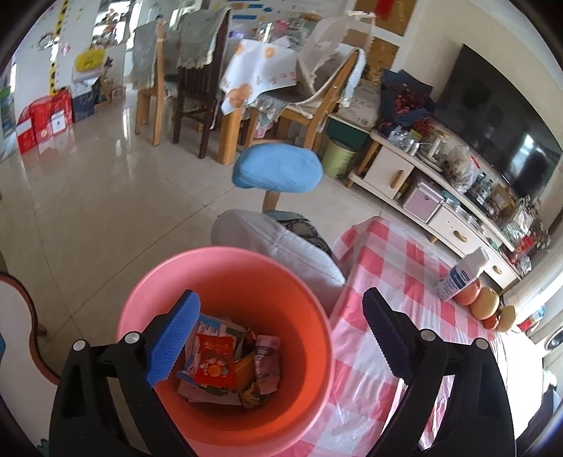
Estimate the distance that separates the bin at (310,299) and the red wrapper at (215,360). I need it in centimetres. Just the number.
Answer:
15.2
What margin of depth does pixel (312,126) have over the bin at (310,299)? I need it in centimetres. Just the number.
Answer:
90.8
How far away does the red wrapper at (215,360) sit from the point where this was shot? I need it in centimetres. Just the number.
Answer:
23.5
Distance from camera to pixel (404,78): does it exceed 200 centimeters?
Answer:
Nope
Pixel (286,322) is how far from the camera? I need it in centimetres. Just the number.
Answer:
24.7
